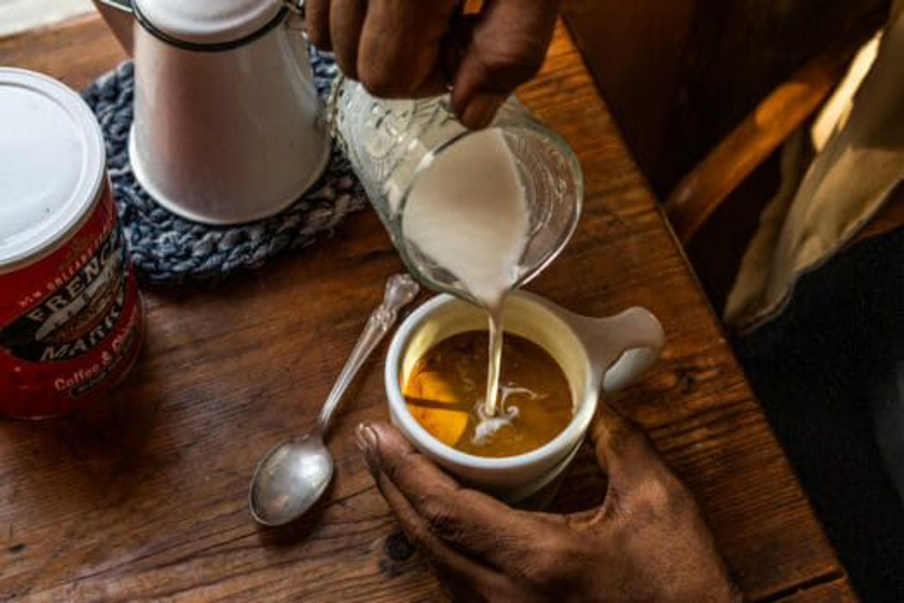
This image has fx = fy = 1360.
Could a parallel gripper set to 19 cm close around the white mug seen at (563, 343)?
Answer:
yes
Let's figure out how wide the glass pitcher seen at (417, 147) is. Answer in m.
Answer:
0.091 m
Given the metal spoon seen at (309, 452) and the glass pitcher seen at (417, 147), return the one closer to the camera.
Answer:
the glass pitcher
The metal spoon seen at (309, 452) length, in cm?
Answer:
14.4 cm
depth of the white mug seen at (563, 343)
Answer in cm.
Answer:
64.7 cm
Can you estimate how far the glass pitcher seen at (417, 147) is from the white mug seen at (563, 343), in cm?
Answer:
12.9 cm
